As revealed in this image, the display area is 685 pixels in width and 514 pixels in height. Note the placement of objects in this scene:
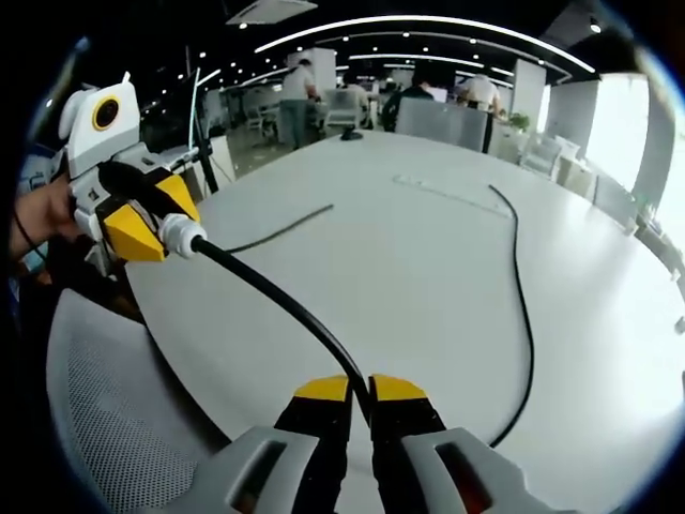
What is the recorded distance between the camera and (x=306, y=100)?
2.72 metres

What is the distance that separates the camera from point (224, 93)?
3.50m

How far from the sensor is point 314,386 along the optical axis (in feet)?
0.29

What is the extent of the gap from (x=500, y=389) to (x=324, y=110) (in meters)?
3.72

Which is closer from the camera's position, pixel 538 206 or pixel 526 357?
pixel 526 357

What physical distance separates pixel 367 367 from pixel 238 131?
5584 millimetres

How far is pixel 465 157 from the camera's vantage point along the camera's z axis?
73.7 cm

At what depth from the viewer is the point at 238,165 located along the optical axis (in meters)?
3.01

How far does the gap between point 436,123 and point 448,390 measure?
1124 millimetres

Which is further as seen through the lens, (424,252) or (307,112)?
(307,112)

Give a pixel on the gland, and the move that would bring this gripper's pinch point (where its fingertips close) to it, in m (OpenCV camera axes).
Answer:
[183,237], offset (-0.087, -0.076, -0.037)

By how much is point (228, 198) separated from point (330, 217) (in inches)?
12.20

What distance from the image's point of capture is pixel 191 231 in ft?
0.30

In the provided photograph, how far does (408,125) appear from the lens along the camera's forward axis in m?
0.96

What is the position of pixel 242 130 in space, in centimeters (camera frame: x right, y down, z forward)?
(-246.4, -305.7, 397.1)

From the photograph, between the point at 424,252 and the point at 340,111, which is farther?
the point at 340,111

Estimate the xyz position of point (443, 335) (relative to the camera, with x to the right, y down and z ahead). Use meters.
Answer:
(0.103, 0.078, 0.234)

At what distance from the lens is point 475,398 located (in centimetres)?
17.6

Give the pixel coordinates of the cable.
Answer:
[279,301]
